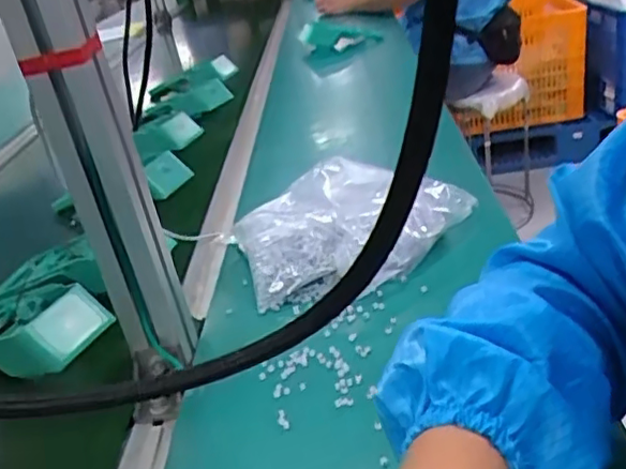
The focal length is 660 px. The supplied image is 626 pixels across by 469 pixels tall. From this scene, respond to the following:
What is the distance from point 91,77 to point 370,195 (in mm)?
334

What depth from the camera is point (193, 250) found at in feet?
2.409

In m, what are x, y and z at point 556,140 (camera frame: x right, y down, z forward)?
(0.909, -0.350, 2.404)

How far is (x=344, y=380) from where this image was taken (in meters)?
0.490

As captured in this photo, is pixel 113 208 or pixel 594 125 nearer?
pixel 113 208

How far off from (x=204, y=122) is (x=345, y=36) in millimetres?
585

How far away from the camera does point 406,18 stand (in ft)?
6.195

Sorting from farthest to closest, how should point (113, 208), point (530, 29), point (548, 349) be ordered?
point (530, 29) → point (113, 208) → point (548, 349)

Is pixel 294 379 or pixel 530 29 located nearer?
pixel 294 379

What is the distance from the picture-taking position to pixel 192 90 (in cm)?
119.1

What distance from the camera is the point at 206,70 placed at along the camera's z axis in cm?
120.9

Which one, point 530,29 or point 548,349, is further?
point 530,29

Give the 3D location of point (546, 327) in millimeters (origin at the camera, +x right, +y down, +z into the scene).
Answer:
(107, 43, 297)

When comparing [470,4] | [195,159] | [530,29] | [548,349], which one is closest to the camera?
[548,349]

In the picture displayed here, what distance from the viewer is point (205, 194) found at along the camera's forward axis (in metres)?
0.899

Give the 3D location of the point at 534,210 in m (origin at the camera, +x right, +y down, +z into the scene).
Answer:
(0.727, -0.079, 2.121)

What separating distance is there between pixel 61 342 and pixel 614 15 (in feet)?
7.300

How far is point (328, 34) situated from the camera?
150.6 cm

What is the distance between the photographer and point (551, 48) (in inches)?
94.10

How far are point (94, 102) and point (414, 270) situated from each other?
31.8 centimetres

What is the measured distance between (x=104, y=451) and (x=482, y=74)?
5.332 ft

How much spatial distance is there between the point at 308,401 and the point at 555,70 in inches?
84.73

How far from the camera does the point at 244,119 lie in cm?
111.2
